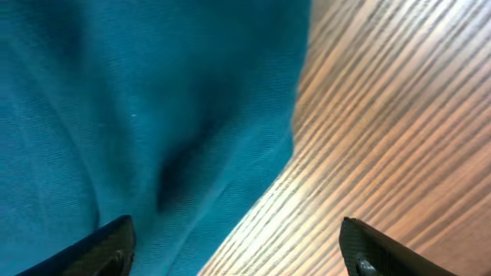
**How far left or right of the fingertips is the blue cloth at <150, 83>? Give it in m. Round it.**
Left 0.04 m.

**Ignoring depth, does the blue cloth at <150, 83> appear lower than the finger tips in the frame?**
No.

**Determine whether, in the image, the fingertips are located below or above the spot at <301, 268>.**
Above.

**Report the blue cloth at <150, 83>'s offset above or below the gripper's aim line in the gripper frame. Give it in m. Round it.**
Up 0.05 m.

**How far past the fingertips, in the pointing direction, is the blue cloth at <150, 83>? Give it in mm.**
34 mm.

